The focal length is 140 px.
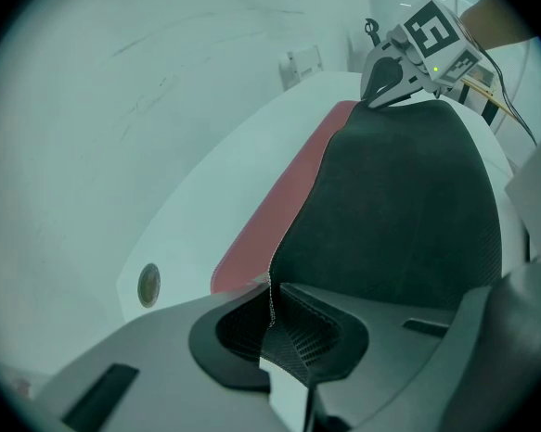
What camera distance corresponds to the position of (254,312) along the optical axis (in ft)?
0.267

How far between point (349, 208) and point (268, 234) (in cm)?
8.4

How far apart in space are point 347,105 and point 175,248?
0.393m

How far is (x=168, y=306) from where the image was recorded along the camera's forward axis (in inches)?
5.37

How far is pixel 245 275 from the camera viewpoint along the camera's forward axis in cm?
12.6

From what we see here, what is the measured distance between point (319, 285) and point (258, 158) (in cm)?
19.0

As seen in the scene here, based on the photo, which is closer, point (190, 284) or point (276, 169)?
point (190, 284)

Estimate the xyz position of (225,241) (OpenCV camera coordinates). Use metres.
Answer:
(-0.051, 0.029, 0.156)

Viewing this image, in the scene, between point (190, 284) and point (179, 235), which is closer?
point (190, 284)

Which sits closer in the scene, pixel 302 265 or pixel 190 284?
pixel 302 265

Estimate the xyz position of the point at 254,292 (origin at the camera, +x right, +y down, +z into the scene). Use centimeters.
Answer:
(-1.1, 5.5, 9.2)

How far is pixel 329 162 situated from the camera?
0.150m

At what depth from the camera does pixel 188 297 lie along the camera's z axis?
136 millimetres

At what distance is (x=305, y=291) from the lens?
8.7 cm

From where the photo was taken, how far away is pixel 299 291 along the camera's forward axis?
0.089 meters

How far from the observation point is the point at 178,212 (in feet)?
0.678

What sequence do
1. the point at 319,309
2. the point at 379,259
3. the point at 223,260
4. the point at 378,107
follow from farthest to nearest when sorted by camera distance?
1. the point at 378,107
2. the point at 223,260
3. the point at 379,259
4. the point at 319,309

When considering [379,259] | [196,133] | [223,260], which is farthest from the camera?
[196,133]

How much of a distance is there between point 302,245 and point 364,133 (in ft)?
0.587

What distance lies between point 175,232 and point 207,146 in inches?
12.09

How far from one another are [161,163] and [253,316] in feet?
1.305

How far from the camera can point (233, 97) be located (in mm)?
371

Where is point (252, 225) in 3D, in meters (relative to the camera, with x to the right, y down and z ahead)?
(-0.019, 0.010, 0.149)
